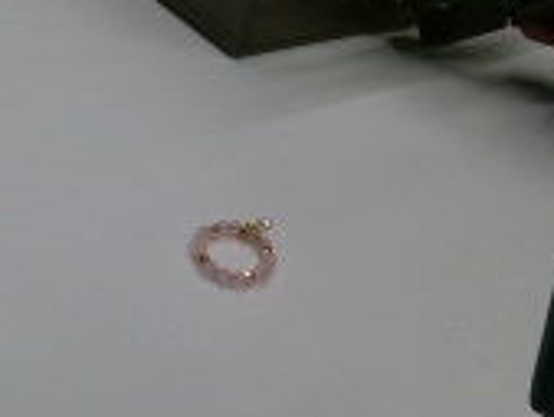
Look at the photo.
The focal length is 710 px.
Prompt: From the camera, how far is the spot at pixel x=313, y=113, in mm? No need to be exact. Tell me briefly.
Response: Approximately 310 mm.

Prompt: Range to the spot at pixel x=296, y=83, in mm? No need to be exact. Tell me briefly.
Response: Roughly 326 mm from the viewpoint.

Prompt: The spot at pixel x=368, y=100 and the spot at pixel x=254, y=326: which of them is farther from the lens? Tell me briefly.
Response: That's the spot at pixel x=368, y=100.

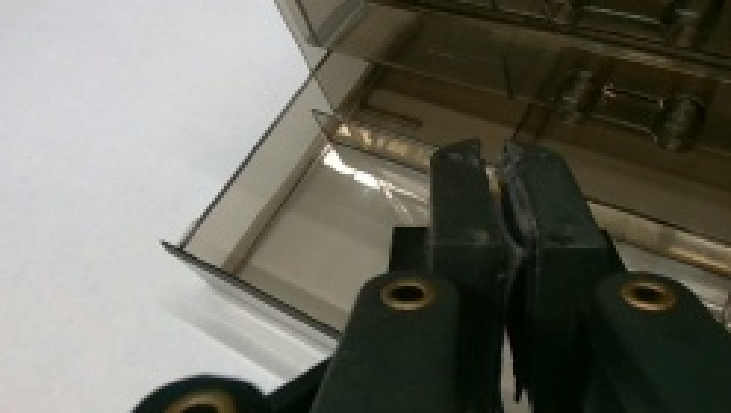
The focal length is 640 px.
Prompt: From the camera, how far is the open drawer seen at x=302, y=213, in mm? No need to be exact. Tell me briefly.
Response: Approximately 229 mm.

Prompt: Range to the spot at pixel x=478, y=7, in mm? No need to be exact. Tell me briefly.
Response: Roughly 156 mm from the viewpoint.

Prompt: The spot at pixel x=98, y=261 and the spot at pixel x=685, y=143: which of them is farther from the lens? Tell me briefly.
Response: That's the spot at pixel x=98, y=261.

